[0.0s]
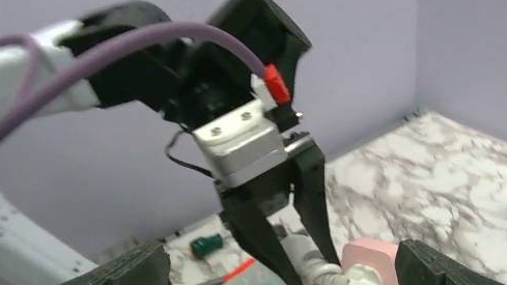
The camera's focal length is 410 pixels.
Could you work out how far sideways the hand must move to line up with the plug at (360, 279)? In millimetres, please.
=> Right by 54 mm
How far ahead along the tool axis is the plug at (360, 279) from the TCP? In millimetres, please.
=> Approximately 70 mm
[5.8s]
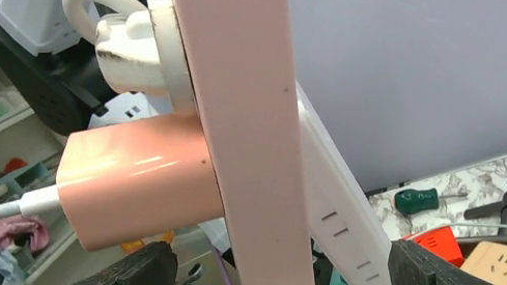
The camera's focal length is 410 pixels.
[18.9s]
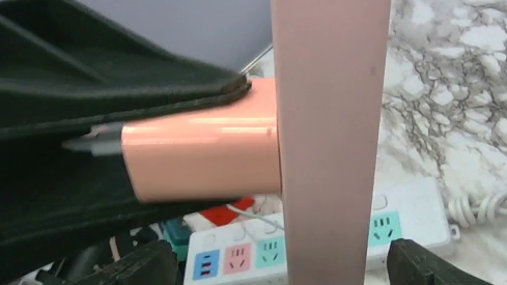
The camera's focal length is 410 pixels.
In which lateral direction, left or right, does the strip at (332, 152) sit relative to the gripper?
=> Right
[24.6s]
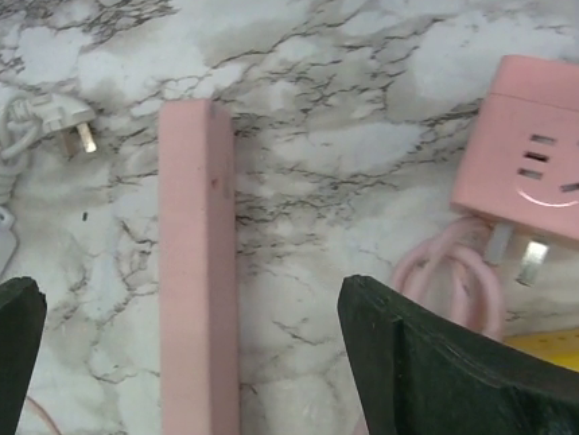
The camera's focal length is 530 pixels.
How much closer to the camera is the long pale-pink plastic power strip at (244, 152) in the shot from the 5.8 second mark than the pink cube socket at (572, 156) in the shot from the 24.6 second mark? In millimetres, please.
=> 64 mm
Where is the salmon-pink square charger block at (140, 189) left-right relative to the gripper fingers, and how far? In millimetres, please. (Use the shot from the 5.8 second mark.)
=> Left by 38 mm
